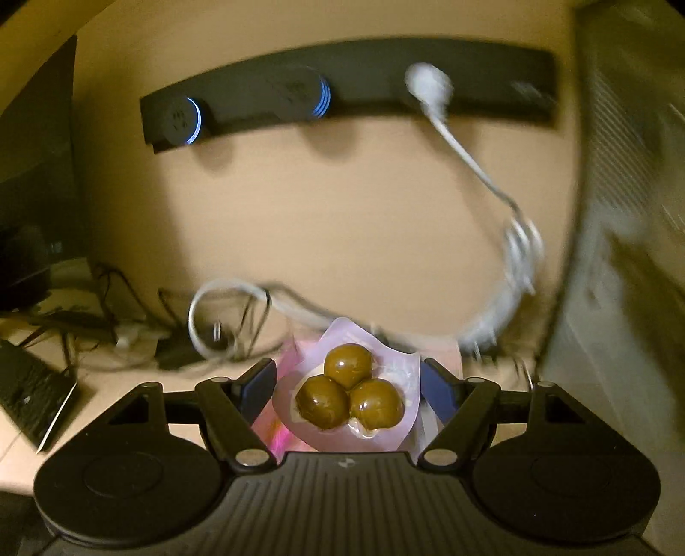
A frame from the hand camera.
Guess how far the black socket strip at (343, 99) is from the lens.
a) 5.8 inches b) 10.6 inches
b
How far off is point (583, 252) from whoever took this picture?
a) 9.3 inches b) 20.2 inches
a
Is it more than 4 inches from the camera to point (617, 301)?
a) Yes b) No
a
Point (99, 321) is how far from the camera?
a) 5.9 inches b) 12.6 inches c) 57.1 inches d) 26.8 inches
b
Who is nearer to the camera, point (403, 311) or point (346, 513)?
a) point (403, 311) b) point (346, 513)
b
